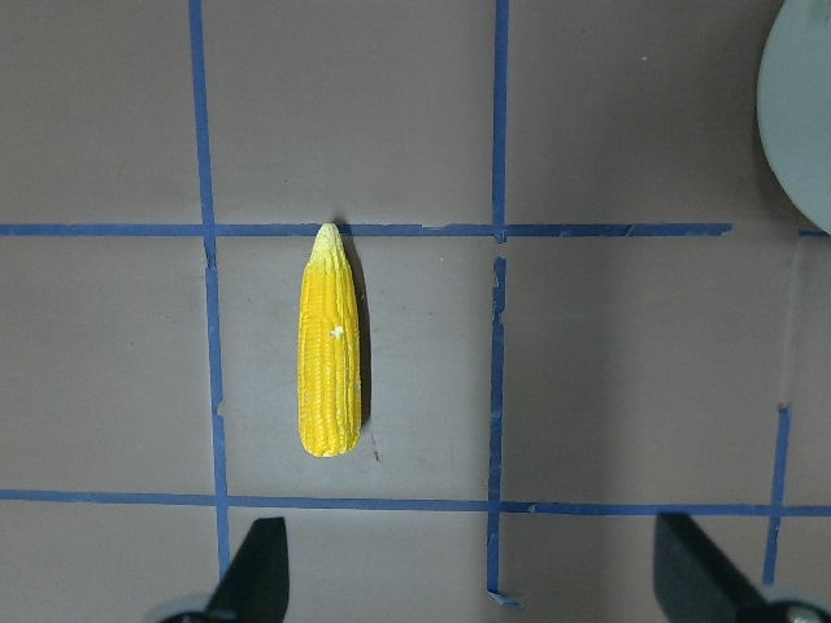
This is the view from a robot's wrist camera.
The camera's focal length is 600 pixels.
1. If the gripper were to line up with the corn cob, would it shift left or right?
left
2. Distance the end effector must still advance to draw even with the corn cob in inches?
roughly 12.3 inches
